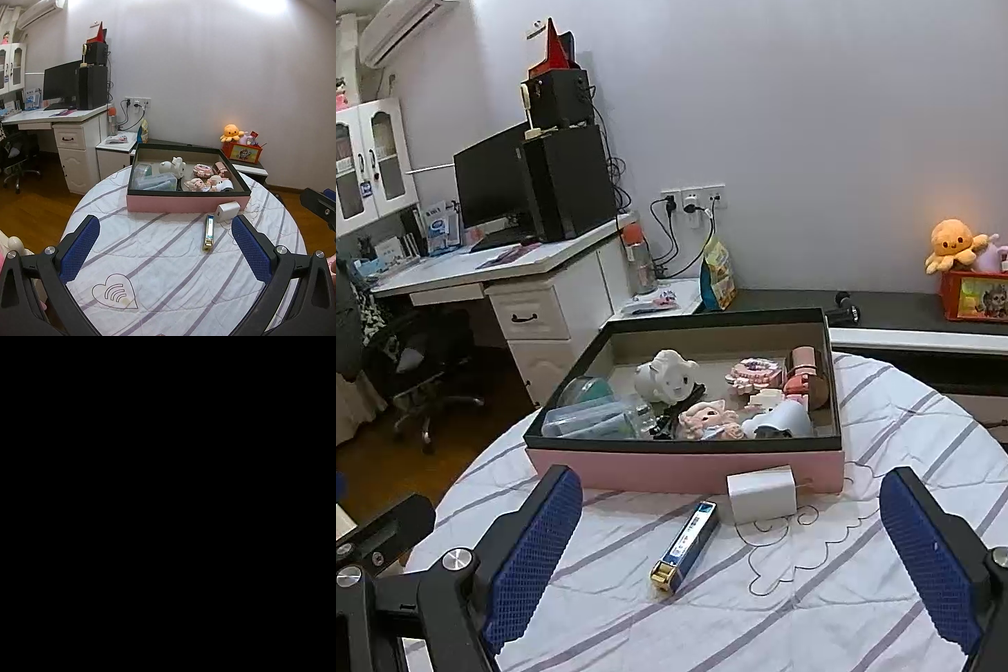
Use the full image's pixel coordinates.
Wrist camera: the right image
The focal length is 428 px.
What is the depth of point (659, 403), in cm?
44.4
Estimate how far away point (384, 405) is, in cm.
188.9
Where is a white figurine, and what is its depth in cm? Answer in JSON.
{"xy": [667, 376], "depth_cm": 41.9}
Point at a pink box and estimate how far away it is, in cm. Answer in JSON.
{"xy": [681, 469], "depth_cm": 33.6}
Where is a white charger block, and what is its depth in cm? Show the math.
Pixel: (761, 495)
Endpoints: (729, 500), (796, 489)
Size in pixels = sqrt((796 - 729)^2 + (500 - 489)^2) = 68 px
Physical size: about 5.0 cm
Distance from the camera = focal length * physical size / size in pixels = 428 * 5.0 / 68 = 31.5 cm
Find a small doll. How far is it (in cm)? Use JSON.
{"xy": [708, 418], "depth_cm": 37.0}
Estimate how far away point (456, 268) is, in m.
1.36
